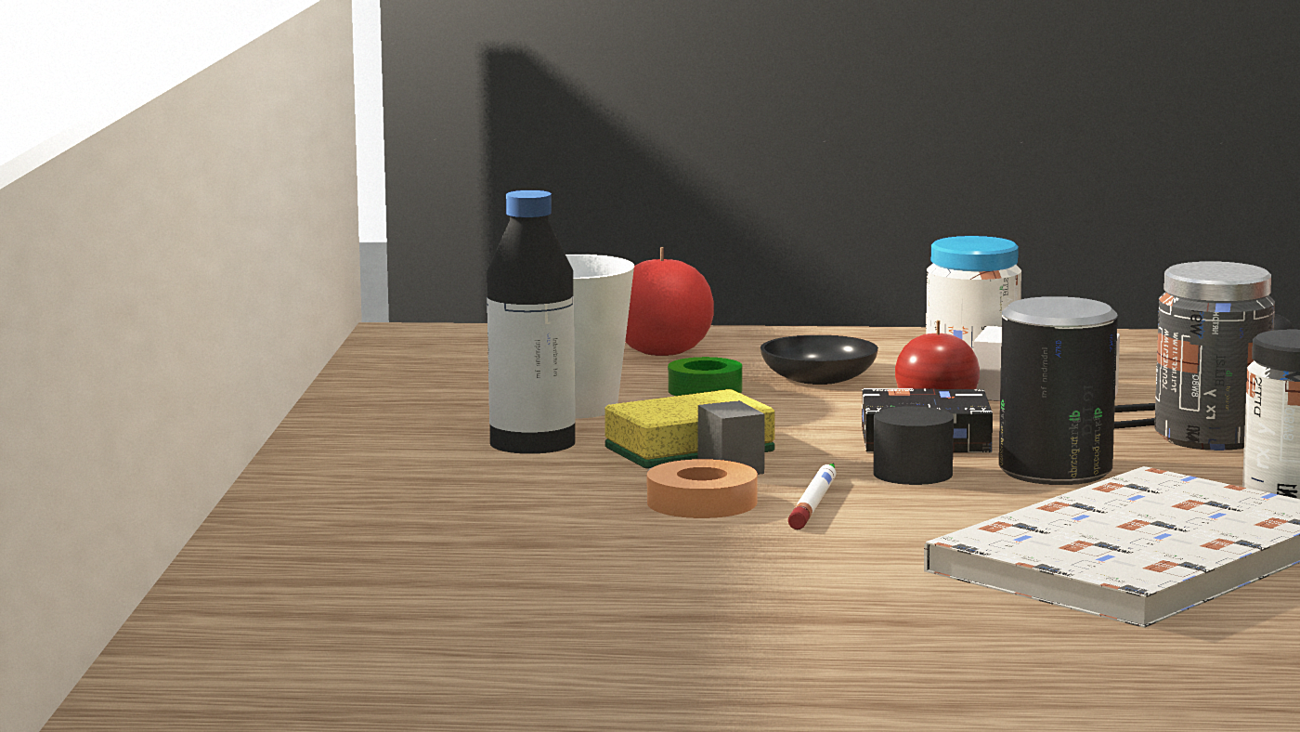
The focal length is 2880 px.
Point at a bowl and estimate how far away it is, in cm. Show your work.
Location: (819, 358)
Opposite edges: (763, 359), (875, 359)
Span in the image = 875 − 763 = 112 px
Real span ≈ 8.2 cm
Distance from the camera = focal length × real span ÷ span in the image = 2880 × 8.2 ÷ 112 = 210.9 cm
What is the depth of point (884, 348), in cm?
223.9
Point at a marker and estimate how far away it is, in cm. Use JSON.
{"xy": [812, 497], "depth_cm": 179.5}
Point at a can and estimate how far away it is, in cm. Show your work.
Location: (1058, 390)
Opposite edges: (1054, 484), (1060, 297)
Span in the image = √((1060 − 1054)² + (484 − 297)²) = 187 px
Real span ≈ 12.2 cm
Distance from the camera = focal length × real span ÷ span in the image = 2880 × 12.2 ÷ 187 = 187.9 cm
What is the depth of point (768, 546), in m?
1.729
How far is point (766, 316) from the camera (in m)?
2.592
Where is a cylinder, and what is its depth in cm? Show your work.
Location: (913, 445)
Opposite edges: (874, 444), (953, 446)
Span in the image = √((953 − 874)² + (446 − 444)²) = 79 px
Real span ≈ 5.1 cm
Distance from the camera = focal length × real span ÷ span in the image = 2880 × 5.1 ÷ 79 = 185.9 cm
